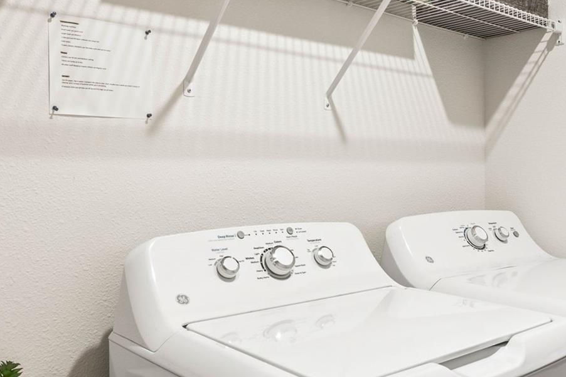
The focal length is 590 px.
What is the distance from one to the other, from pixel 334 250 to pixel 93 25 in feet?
2.31

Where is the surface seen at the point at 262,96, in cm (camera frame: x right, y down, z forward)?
(-5, -23, 151)

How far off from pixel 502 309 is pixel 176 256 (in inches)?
24.9

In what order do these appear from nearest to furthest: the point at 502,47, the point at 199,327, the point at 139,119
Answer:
1. the point at 199,327
2. the point at 139,119
3. the point at 502,47

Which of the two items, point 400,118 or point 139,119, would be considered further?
point 400,118

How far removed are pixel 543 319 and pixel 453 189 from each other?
3.10 feet

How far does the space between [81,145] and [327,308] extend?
0.61m

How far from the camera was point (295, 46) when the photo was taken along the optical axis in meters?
1.57

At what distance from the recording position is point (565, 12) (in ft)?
5.82

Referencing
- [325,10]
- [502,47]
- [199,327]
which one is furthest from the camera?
[502,47]

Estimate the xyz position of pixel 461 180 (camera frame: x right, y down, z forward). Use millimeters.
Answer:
(609, -26, 1949)

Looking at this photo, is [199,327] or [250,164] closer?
[199,327]

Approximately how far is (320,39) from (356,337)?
950 millimetres

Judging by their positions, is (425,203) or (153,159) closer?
(153,159)

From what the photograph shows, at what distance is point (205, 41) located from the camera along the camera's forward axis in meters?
1.31

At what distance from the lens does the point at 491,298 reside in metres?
1.26

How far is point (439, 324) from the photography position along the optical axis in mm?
986

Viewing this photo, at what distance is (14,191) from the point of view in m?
1.20

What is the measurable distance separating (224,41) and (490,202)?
1104mm

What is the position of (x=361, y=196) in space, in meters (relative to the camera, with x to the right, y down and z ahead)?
(0.23, 0.02, 1.70)

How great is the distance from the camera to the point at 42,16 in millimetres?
1232

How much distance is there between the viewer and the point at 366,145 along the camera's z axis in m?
1.71

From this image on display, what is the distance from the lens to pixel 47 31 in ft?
4.06
